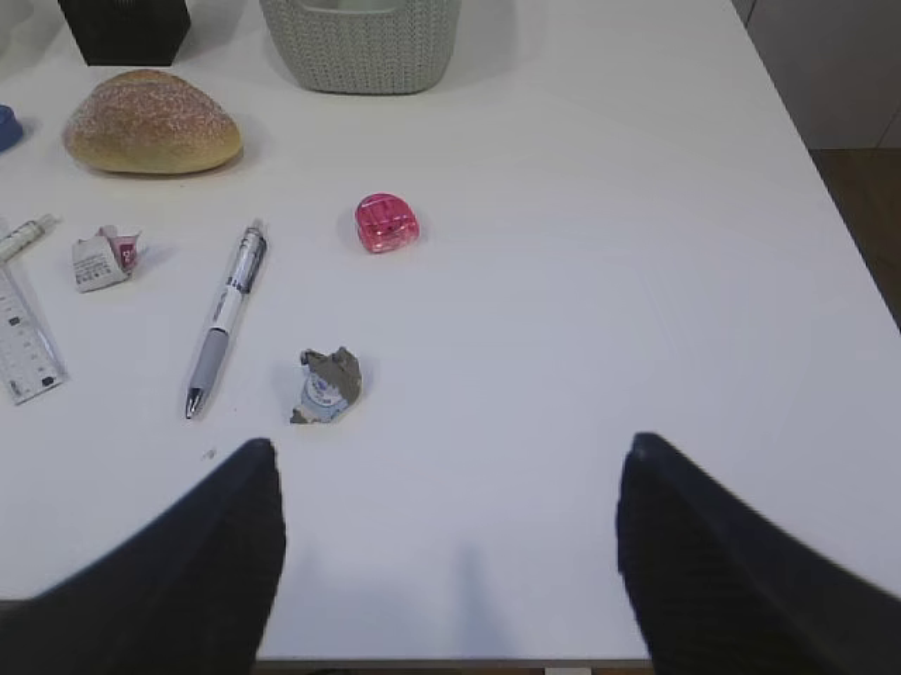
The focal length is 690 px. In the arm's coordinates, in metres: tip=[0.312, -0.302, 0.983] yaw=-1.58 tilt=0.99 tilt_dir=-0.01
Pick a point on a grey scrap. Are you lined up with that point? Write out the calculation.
Grey scrap: at (328, 383)
Where the gripper would land, going straight down: (442, 634)
Error right in the picture ≈ -0.058 m
Error up in the picture ≈ 0.119 m
Picture right, in the arm's axes = (cos(yaw), sin(yaw)) = (cos(-1.58), sin(-1.58)) = (-0.009, -1.000)
Picture up, in the arm's axes = (-sin(yaw), cos(yaw)) = (1.000, -0.009)
Move = error right · picture right + error up · picture up = -0.058 · (-0.009, -1.000) + 0.119 · (1.000, -0.009) = (0.120, 0.057) m
Target = tip + move = (0.312, -0.302) + (0.120, 0.057) = (0.432, -0.245) m
Length of the move = √(0.120² + 0.057²) = 0.133 m
Lined up (within 0.02 m)? 0.133 ≥ 0.02, so no
